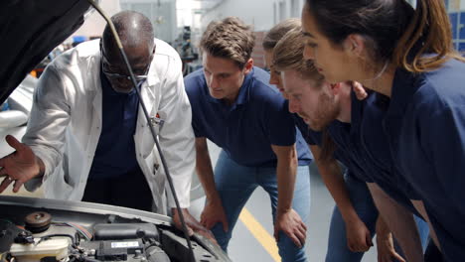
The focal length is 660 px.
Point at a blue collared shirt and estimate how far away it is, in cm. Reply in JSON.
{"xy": [245, 120], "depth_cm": 232.5}
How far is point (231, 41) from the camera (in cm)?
219.0
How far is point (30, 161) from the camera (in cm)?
198.6
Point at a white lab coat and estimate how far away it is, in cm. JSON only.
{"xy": [82, 125], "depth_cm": 226.5}
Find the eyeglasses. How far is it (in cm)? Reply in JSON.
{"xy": [123, 75], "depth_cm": 207.1}
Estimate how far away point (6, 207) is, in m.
1.950
